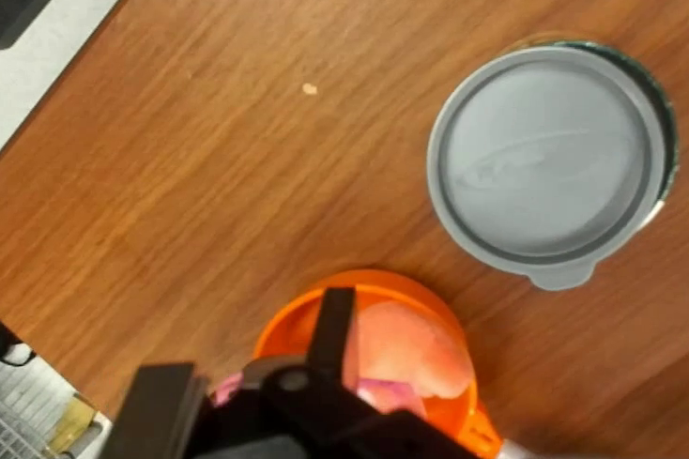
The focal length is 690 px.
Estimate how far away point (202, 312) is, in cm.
30.1
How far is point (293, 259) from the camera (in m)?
0.286
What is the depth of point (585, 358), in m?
0.279
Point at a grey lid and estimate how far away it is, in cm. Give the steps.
Pixel: (546, 160)
Endpoints: (457, 244), (644, 69)
Apparent size = √((644 - 457)² + (244 - 69)²) = 256 px
Physical size ≈ 7.1 cm
Distance = focal length × physical size / apparent size = 690 × 7.1 / 256 = 19.1 cm
